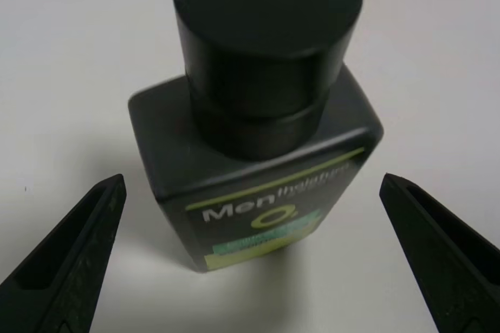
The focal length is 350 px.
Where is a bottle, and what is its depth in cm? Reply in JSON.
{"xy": [259, 130], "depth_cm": 7.1}
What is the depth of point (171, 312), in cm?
16.9
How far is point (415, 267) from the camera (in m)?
0.099
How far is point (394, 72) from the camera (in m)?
0.220
